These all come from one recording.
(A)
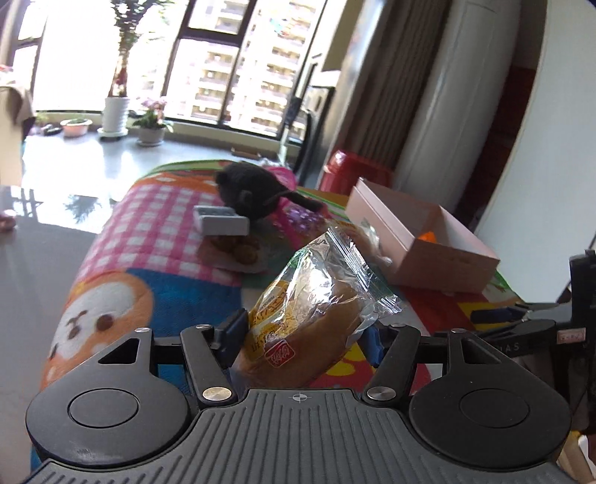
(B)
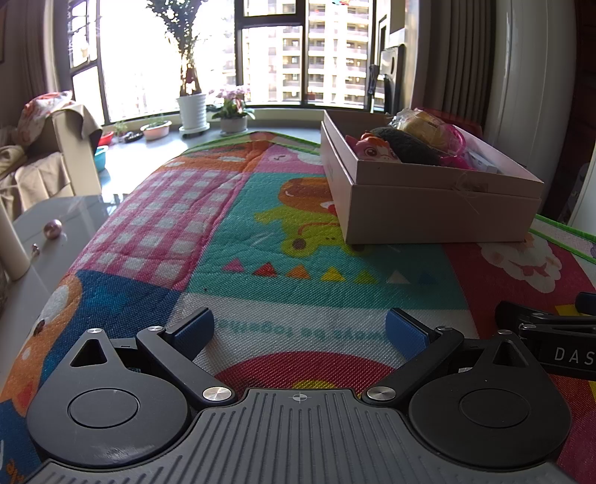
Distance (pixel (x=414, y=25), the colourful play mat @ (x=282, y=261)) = 1163 mm.
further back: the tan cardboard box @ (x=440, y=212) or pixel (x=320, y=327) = The tan cardboard box @ (x=440, y=212).
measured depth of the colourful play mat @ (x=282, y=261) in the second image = 198 mm.
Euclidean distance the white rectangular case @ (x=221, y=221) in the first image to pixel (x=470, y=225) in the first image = 1281 mm.
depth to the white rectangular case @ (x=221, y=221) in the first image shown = 257 mm.
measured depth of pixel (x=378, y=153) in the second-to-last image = 1199 mm.
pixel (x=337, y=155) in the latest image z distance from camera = 224 mm.
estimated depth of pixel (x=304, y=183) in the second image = 301 mm.
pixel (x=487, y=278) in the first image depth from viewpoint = 360 mm.
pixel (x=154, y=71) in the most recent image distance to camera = 2413 mm.
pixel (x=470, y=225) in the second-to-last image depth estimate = 1168 mm.
